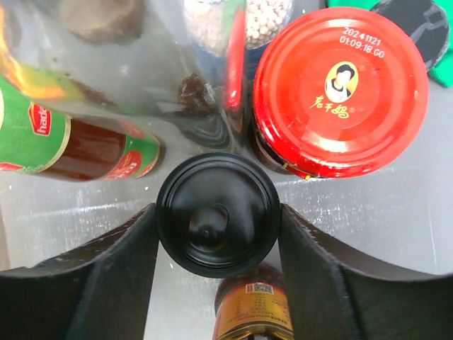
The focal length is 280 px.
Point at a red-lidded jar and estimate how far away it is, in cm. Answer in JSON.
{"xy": [340, 88], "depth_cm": 10.4}
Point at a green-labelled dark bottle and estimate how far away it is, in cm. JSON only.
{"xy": [85, 149], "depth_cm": 13.4}
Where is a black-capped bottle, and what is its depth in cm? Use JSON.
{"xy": [218, 212], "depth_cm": 11.9}
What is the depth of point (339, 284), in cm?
6.4
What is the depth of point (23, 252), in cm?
25.5
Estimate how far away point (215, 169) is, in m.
0.133
